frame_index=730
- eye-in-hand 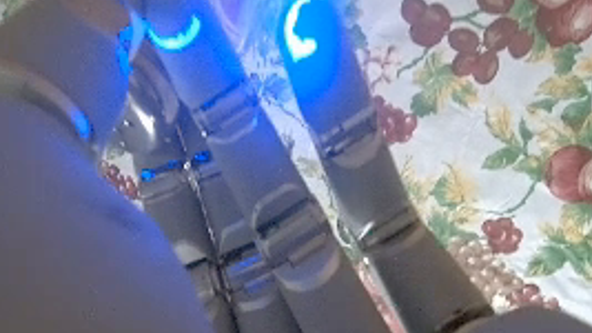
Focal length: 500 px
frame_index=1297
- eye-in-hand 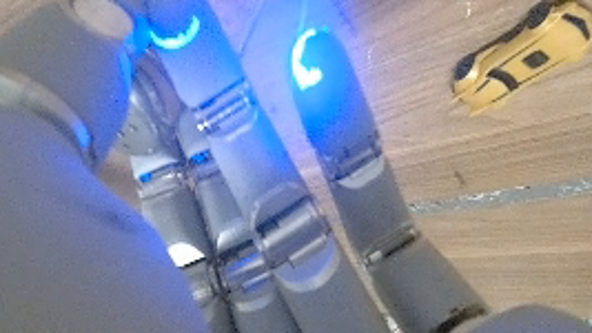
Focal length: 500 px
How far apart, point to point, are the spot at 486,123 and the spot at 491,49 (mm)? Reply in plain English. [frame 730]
My estimate is 69 millimetres.
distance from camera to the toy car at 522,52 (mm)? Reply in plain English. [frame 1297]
It's about 259 millimetres away.
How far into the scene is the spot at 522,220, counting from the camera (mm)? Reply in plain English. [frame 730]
The spot at 522,220 sits about 574 millimetres away.
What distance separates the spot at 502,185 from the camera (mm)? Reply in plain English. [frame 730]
It's 574 millimetres away.
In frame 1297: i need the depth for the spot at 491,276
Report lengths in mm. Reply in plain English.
The depth is 512 millimetres.
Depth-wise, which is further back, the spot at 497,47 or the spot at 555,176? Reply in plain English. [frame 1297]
The spot at 555,176 lies farther out.
